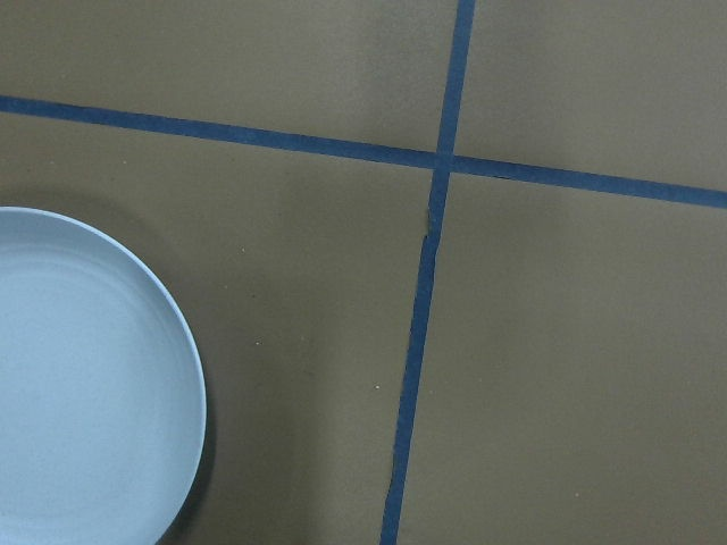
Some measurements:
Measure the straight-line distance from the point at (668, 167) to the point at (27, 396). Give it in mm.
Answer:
417 mm
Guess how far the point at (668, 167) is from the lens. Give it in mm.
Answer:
317 mm
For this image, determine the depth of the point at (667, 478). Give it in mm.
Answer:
320 mm
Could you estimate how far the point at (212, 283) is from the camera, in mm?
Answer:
325 mm
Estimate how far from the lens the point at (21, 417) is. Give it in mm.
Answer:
324 mm
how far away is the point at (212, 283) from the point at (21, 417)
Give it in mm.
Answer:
145 mm
